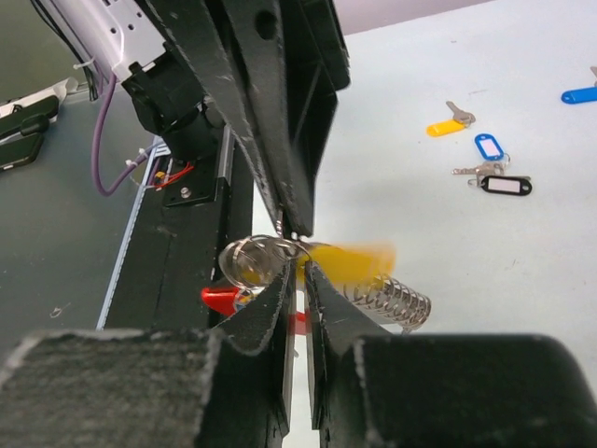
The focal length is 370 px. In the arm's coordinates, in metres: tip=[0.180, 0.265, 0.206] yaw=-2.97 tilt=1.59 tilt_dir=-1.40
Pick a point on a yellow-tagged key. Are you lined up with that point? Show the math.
Yellow-tagged key: at (354, 262)
Going straight down, the gripper lands at: (347, 399)
Error right in the image: about 0.023 m
Error up in the image: about 0.013 m
Image right, in the arm's axes = (cos(yaw), sin(yaw)) = (cos(-2.97), sin(-2.97)) = (-0.985, -0.171)
Image up, in the arm's axes = (-sin(yaw), cos(yaw)) = (0.171, -0.985)
Move = error right * image right + error up * image up = 0.023 * (-0.985, -0.171) + 0.013 * (0.171, -0.985) = (-0.020, -0.017) m
Target = tip + move = (0.180, 0.265) + (-0.020, -0.017) = (0.160, 0.248) m
Length of the move = sqrt((-0.020)^2 + (-0.017)^2) = 0.026 m
Lined up (within 0.02 m)? 0.026 >= 0.02, so no
